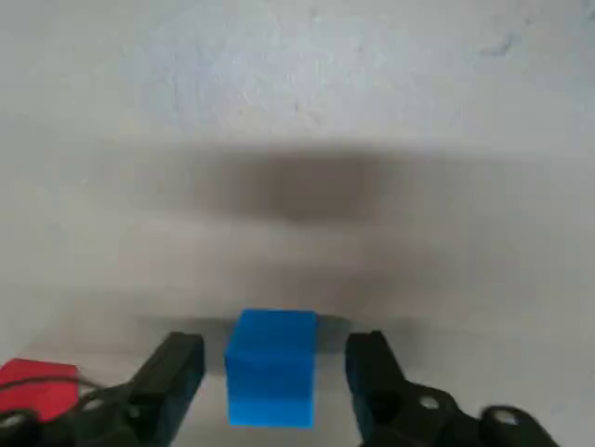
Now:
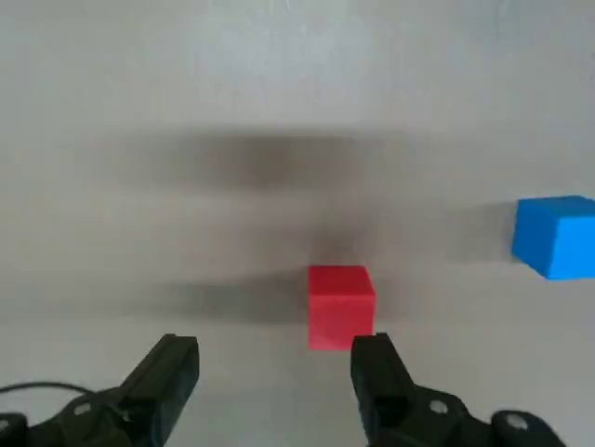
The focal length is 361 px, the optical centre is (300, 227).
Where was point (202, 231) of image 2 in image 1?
out of view
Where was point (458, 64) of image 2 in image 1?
[141, 152]
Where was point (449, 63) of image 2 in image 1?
[130, 150]
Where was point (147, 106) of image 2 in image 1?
out of view
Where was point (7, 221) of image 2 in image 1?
out of view
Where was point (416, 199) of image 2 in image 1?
[119, 298]
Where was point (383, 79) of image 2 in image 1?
[59, 162]
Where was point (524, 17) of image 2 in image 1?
[209, 105]
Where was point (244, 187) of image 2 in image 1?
out of view
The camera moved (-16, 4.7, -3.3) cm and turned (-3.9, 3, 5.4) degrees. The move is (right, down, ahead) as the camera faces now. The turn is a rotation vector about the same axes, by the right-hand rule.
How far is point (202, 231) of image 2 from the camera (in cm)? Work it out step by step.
Same point in image 1: out of view, so can't triangulate
Depth ≈ 20.8 cm
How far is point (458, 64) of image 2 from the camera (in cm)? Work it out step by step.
Same point in image 1: (141, 152)
Lens distortion: small
Without the rotation = (141, 152) rotated by (3.9, -3, -5.4) degrees = (107, 141)
Parallax in x = 107 − 458 = -351 px
Pixels from centre = 107 − 300 = -193 px
Depth = (focal length × move right − pixels from centre × move ahead) / parallax = (361 × (-16) − (-193) × (-3.3)) / (-351) = (-5776 − 636.9) / (-351) = -6412.9 / (-351) = 18.3 cm
